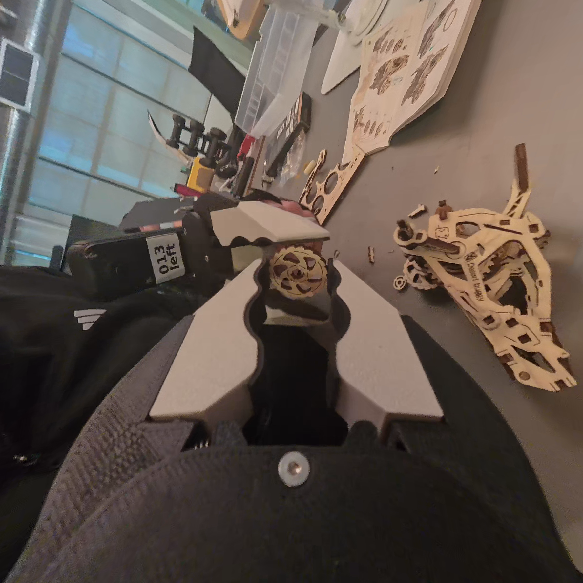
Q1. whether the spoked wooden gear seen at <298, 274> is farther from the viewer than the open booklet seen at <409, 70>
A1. no

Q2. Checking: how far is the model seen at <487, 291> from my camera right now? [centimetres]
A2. 13.3

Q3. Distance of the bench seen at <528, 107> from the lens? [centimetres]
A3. 17.1

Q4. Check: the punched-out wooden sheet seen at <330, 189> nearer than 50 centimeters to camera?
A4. yes

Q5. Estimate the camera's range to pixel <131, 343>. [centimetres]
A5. 26.3

